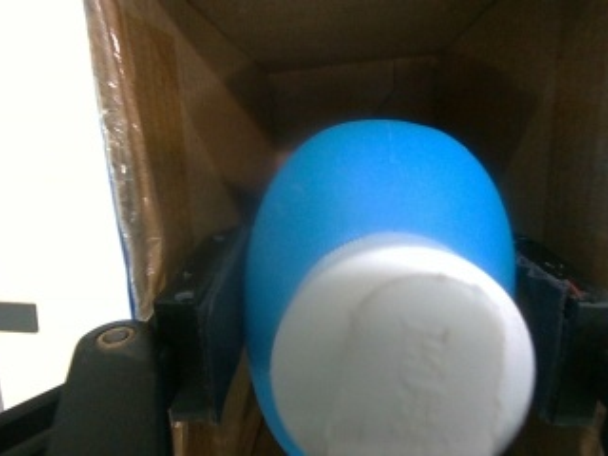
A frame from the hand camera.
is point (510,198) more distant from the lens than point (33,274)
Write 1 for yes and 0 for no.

0

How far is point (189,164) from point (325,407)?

approx 0.070 m

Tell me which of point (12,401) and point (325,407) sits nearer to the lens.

The closer one is point (325,407).

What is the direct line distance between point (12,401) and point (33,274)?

About 0.101 m apart.

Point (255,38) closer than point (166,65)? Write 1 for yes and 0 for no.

0

